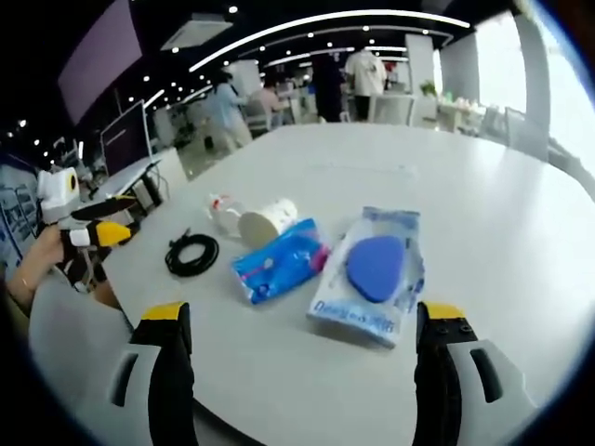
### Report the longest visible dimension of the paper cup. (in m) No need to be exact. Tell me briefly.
0.09m end to end.

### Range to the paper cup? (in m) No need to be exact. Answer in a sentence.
I'd say 0.27m.

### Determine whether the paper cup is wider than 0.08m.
No

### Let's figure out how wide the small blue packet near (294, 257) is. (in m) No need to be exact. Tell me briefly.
About 0.07m, judging by the image.

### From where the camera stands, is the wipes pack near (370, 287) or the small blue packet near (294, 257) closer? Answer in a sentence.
Pretty sure it's the wipes pack.

